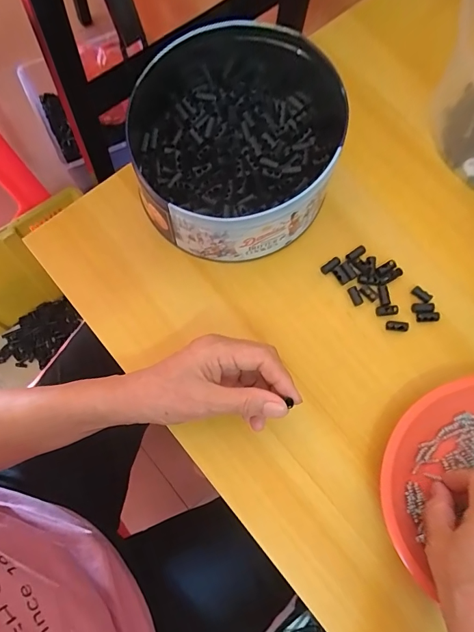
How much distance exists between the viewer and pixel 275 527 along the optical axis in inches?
12.65

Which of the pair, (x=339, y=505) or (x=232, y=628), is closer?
(x=339, y=505)

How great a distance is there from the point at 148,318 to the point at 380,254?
0.231 m

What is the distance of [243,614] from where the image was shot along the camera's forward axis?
0.405m

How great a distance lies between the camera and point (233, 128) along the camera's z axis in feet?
1.346

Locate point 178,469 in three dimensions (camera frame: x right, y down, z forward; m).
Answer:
(-0.140, 0.367, 0.883)

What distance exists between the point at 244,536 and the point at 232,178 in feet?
1.276

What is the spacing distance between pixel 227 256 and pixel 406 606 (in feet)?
1.142

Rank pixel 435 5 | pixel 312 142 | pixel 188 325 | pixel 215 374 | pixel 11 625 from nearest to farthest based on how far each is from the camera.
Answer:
pixel 11 625
pixel 215 374
pixel 188 325
pixel 312 142
pixel 435 5

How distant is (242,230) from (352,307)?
131mm

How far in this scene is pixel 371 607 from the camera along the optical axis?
1.028 ft

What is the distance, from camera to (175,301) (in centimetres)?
38.7

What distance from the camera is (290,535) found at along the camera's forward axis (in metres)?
0.319

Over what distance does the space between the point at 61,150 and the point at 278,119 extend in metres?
0.779

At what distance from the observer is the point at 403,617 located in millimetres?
318

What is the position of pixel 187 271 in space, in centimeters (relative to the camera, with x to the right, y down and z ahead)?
(-5.2, -4.1, 39.8)

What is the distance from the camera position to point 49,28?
677 millimetres

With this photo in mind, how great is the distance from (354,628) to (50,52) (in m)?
0.938

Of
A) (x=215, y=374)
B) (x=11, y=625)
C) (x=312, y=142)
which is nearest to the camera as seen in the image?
(x=11, y=625)

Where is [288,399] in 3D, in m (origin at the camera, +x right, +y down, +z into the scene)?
(0.039, 0.067, 0.305)

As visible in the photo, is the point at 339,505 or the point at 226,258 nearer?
the point at 339,505

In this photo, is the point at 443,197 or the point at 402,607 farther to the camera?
the point at 443,197

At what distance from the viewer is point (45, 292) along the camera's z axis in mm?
854
